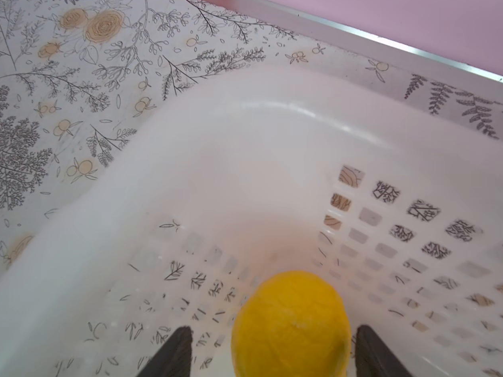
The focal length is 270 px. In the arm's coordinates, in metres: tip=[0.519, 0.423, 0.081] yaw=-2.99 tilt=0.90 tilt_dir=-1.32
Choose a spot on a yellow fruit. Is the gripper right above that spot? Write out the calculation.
Yellow fruit: pixel (292, 333)
Going straight down, the gripper lands at: (271, 342)
Error right in the image ≈ 0.008 m
Error up in the image ≈ 0.002 m
Image right, in the arm's axes = (cos(yaw), sin(yaw)) = (cos(-2.99), sin(-2.99)) = (-0.989, -0.151)
Image up, in the arm's axes = (-sin(yaw), cos(yaw)) = (0.151, -0.989)
Move = error right × image right + error up × image up = 0.008 × (-0.989, -0.151) + 0.002 × (0.151, -0.989) = (-0.008, -0.003) m
Target = tip + move = (0.519, 0.423) + (-0.008, -0.003) = (0.511, 0.420) m
Length of the move = √((-0.008)² + (-0.003)²) = 0.009 m
Lined up (within 0.02 m)? 0.009 < 0.02, so yes
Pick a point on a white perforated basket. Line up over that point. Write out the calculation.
White perforated basket: pixel (494, 260)
Going straight down, the gripper lands at: (271, 342)
Error right in the image ≈ 0.064 m
Error up in the image ≈ 0.020 m
Image right, in the arm's axes = (cos(yaw), sin(yaw)) = (cos(-2.99), sin(-2.99)) = (-0.989, -0.151)
Image up, in the arm's axes = (-sin(yaw), cos(yaw)) = (0.151, -0.989)
Move = error right × image right + error up × image up = 0.064 × (-0.989, -0.151) + 0.020 × (0.151, -0.989) = (-0.060, -0.029) m
Target = tip + move = (0.519, 0.423) + (-0.060, -0.029) = (0.459, 0.394) m
Length of the move = √((-0.060)² + (-0.029)²) = 0.067 m
Lined up before moving (within 0.02 m)? 0.067 ≥ 0.02, so no
